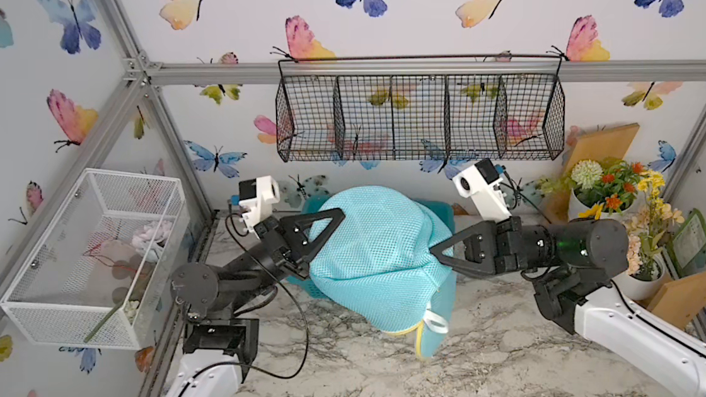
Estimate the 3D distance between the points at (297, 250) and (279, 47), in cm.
54.5
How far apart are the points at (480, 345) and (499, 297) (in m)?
0.136
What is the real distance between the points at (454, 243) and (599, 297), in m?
0.194
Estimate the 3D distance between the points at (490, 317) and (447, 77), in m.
0.509
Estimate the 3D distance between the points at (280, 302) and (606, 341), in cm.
72.2
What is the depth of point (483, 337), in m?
1.006
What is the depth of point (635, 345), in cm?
53.2
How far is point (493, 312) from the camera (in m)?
1.045
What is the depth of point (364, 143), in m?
1.119
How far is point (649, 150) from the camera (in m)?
1.127
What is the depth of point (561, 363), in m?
0.969
